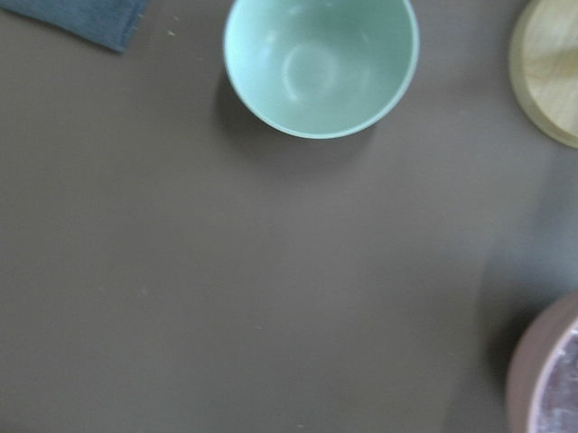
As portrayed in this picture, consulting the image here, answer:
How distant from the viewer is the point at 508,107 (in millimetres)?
345

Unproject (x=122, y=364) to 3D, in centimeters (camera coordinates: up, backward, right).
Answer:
(-12.4, -34.5, -13.9)

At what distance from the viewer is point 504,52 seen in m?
0.346

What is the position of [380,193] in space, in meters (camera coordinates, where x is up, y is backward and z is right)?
(0.018, -0.345, 0.075)

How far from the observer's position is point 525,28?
1.096 feet

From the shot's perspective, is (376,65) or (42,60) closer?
(376,65)

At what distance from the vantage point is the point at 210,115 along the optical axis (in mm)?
347

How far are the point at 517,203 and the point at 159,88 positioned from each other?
0.311 metres

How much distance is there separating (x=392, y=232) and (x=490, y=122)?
122 mm

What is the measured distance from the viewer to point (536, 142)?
0.345 m

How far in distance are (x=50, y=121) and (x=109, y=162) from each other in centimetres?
6.1

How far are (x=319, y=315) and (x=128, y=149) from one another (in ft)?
0.688

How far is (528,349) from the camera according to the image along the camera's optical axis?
267 mm

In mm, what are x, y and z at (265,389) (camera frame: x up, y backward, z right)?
(-144, -344, -21)

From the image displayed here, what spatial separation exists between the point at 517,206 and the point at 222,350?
0.271 m

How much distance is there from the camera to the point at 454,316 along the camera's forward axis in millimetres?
343

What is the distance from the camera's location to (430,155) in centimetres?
34.5

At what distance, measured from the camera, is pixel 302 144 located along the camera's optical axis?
346mm

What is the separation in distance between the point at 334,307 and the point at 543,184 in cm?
20.0
